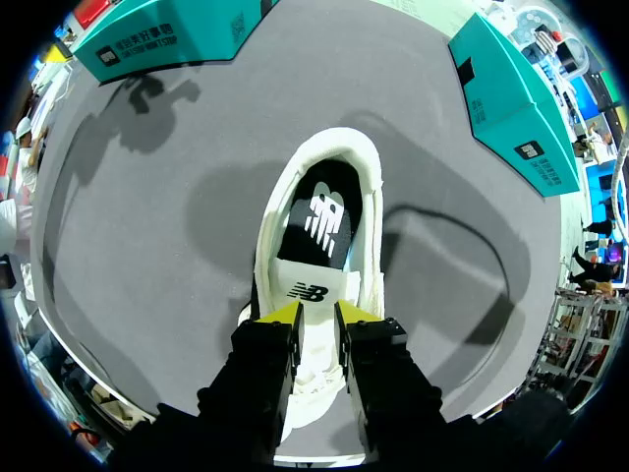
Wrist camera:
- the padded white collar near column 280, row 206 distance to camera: 13 cm.
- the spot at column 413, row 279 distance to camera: 23 cm.
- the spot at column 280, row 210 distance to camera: 13 cm.
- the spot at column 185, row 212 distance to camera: 20 cm.
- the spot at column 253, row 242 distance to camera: 21 cm.
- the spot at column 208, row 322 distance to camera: 20 cm.
